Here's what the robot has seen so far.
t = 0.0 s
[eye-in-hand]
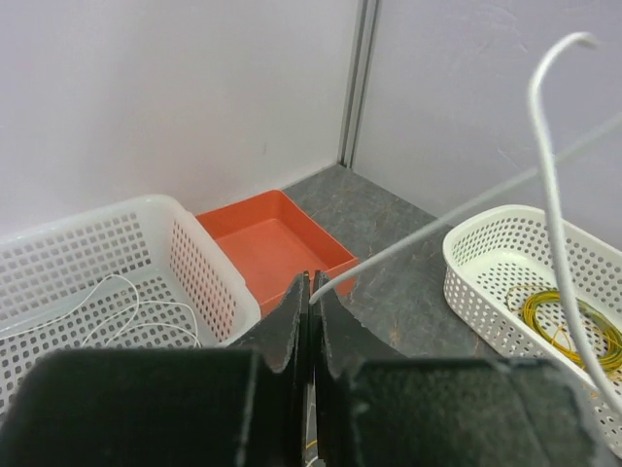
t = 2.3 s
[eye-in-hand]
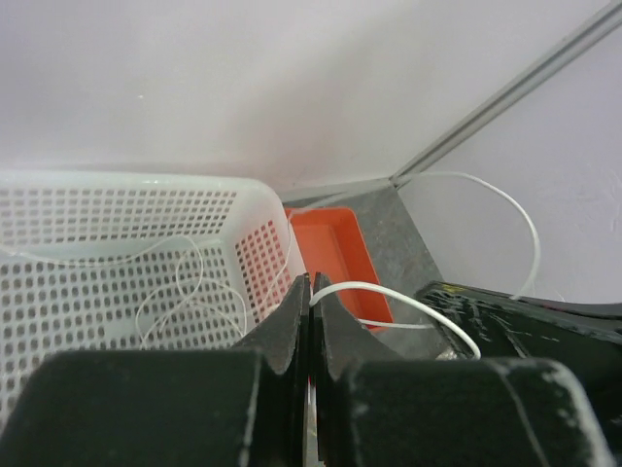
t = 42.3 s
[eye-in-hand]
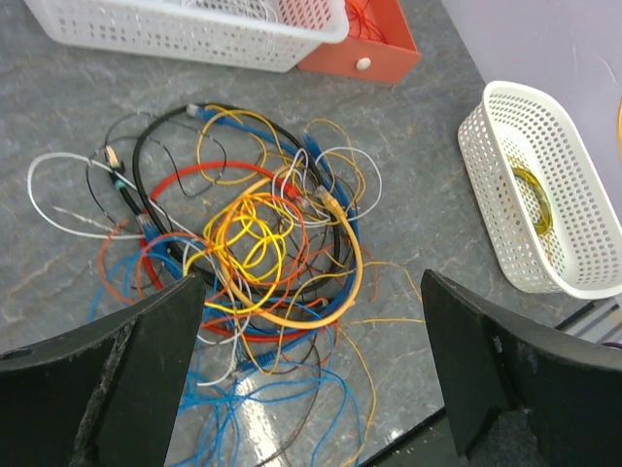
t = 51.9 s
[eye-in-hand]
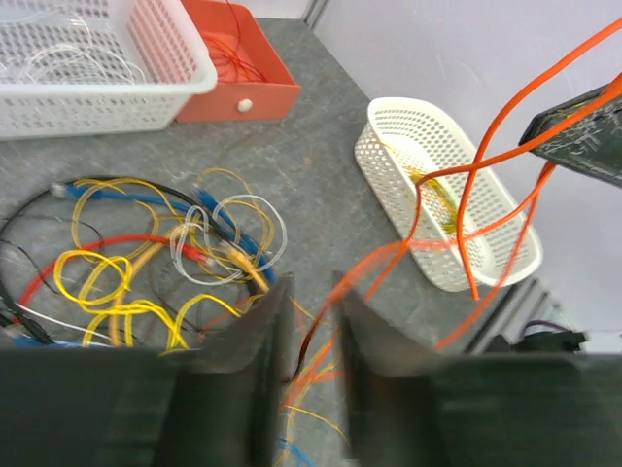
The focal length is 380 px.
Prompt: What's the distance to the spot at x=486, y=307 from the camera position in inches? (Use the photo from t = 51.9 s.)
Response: 24.6 inches.

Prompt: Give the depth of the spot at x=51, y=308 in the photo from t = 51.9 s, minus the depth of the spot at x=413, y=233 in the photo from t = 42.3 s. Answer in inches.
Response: -7.6 inches.

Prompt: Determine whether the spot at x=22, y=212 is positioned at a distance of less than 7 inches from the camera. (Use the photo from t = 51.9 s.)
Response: No.

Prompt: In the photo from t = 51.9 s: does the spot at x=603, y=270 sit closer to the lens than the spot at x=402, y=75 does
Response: Yes.

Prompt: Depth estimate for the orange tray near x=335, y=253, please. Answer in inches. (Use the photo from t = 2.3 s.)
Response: 24.8 inches.

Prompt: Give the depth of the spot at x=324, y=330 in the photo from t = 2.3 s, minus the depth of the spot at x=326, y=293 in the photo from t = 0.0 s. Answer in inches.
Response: -1.1 inches.

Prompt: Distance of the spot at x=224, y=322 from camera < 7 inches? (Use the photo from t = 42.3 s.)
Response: No.

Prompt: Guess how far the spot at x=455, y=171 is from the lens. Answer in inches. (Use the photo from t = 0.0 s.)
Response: 26.8 inches.

